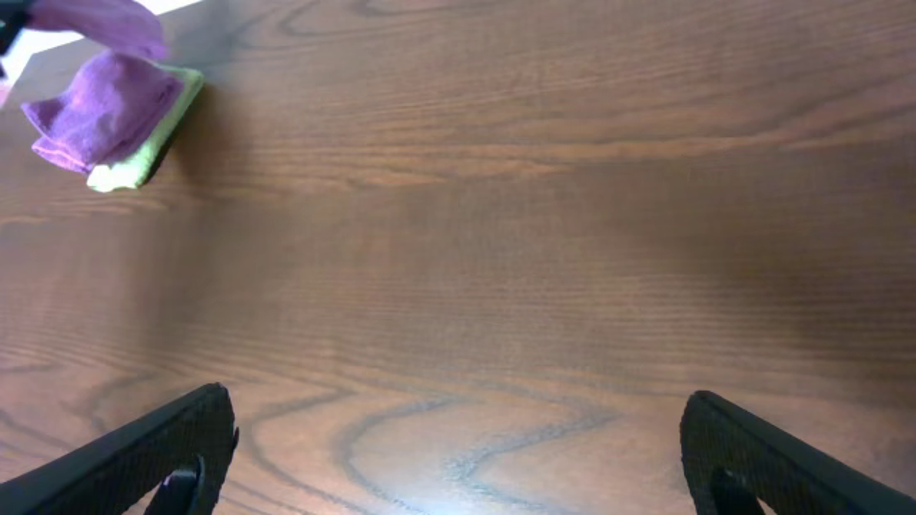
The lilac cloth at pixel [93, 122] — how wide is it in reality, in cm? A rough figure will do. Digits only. 16
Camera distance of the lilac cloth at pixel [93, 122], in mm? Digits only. 522
